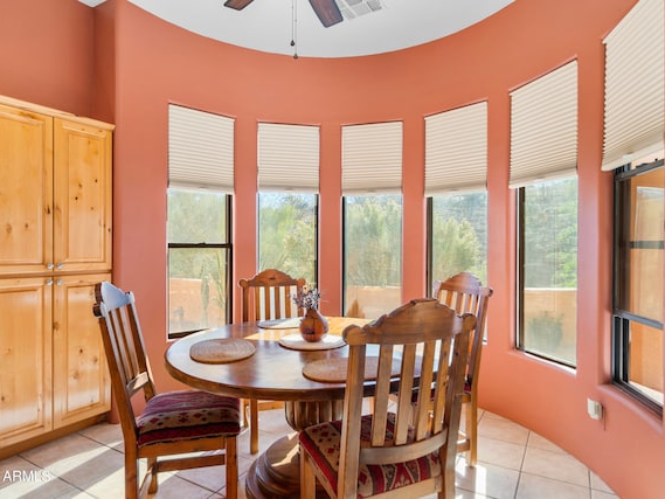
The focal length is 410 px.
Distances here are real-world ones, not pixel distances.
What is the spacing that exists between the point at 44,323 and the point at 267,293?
1.43 metres

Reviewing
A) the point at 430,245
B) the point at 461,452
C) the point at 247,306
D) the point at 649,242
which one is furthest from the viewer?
the point at 430,245

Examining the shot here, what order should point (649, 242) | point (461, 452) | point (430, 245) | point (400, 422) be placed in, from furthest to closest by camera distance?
point (430, 245) > point (461, 452) > point (649, 242) > point (400, 422)

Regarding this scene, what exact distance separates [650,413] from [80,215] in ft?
11.6

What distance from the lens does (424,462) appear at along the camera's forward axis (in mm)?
1548

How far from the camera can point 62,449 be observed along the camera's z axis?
265 cm

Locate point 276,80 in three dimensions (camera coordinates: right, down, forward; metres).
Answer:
(-0.51, -1.56, 3.75)

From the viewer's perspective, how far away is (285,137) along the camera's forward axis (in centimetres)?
380

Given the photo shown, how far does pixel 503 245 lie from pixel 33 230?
3.22 meters

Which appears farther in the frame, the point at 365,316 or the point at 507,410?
the point at 365,316

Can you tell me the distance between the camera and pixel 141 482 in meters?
2.21

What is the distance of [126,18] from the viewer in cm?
304

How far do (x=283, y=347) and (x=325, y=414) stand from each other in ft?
1.46

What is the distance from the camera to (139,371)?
2245 millimetres

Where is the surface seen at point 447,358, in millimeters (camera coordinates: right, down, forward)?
(416, 394, 1466)

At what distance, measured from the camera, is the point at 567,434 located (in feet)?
8.33

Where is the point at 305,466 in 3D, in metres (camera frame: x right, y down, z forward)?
(-0.11, 0.91, 1.71)

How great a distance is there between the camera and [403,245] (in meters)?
3.67

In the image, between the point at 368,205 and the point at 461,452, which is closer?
the point at 461,452

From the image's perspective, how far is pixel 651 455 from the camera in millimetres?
1825

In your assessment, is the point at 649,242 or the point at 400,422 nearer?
the point at 400,422

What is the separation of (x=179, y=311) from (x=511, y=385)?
2728 mm

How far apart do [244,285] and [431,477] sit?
1865mm
